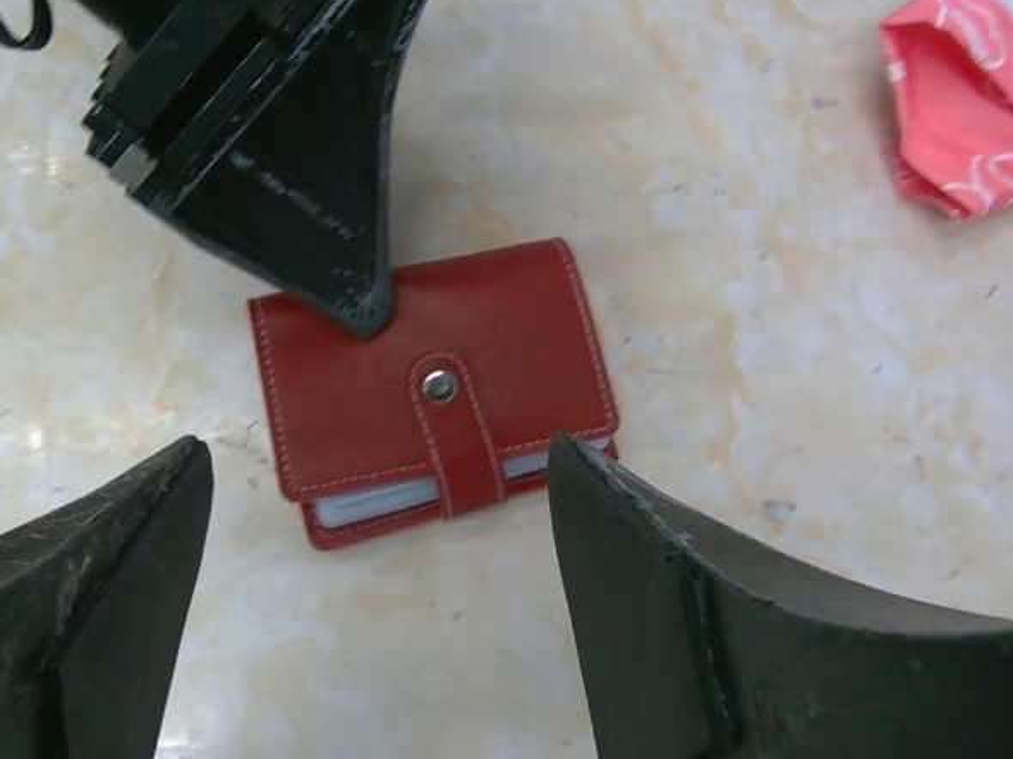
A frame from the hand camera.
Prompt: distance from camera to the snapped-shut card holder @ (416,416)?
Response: 227 mm.

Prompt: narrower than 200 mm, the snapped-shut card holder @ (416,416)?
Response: Yes.

